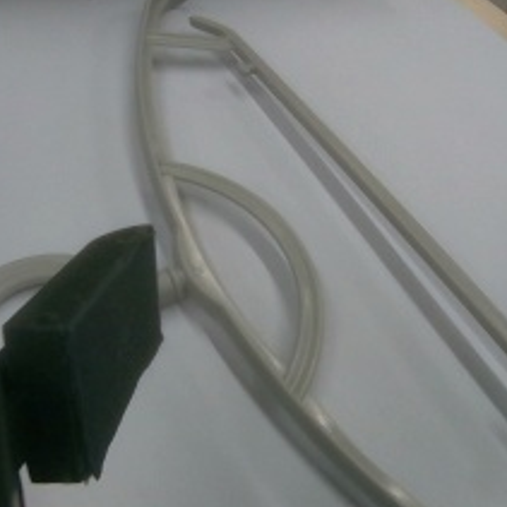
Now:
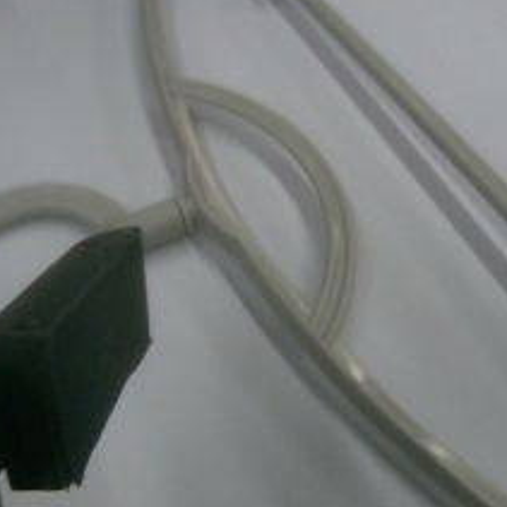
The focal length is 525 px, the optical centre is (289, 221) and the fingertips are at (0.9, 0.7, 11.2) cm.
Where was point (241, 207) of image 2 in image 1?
[223, 276]
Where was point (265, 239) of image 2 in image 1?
[245, 305]
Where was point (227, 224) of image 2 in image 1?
[211, 291]
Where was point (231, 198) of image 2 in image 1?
[215, 268]
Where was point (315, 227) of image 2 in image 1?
[288, 294]
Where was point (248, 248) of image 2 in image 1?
[230, 313]
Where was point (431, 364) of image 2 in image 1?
[389, 416]
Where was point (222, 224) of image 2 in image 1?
[207, 291]
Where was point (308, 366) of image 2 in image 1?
[284, 419]
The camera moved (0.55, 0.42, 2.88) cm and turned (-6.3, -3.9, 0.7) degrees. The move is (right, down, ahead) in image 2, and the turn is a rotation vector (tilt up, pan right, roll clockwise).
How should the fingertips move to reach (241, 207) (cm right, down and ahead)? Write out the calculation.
Same point in image 1: (223, 276)
Lens distortion: small
Without the rotation = (223, 276) rotated by (6.3, 3.9, -0.7) degrees = (260, 218)
Parallax in x = 260 - 241 = 19 px
Pixels from centre = 260 - 289 = -29 px
Depth = (focal length × move right - pixels from centre × move ahead) / parallax = (525 × 0.55 - (-29) × 2.88) / 19 = (288.75 - (-83.52)) / 19 = 372.27 / 19 = 19.6 cm
Right of the camera = (x - centre x) × depth / focal length = (241 - 289) × 19.6 / 525 = -1.8 cm
Down from the camera = (y - centre y) × depth / focal length = (207 - 221) × 19.6 / 525 = -0.5 cm
Offset = (right, down, depth) - fingertips = (-1.8, -0.5, 19.6) - (0.9, 0.7, 11.2) = (-2.7, -1.2, 8.4) cm
Would the fingertips close on that exact spot? no
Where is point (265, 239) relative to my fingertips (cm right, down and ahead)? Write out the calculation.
Same point in image 1: (245, 305)
Lens distortion: small
Without the rotation = (245, 305) rotated by (6.3, 3.9, -0.7) degrees = (282, 247)
Parallax in x = 282 - 265 = 17 px
Pixels from centre = 282 - 289 = -7 px
Depth = (focal length × move right - pixels from centre × move ahead) / parallax = (525 × 0.55 - (-7) × 2.88) / 17 = (288.75 - (-20.16)) / 17 = 308.91 / 17 = 18.2 cm
Right of the camera = (x - centre x) × depth / focal length = (265 - 289) × 18.2 / 525 = -0.8 cm
Down from the camera = (y - centre y) × depth / focal length = (239 - 221) × 18.2 / 525 = 0.6 cm
Offset = (right, down, depth) - fingertips = (-0.8, 0.6, 18.2) - (0.9, 0.7, 11.2) = (-1.7, -0.1, 7.0) cm
Would the fingertips close on that exact spot? no
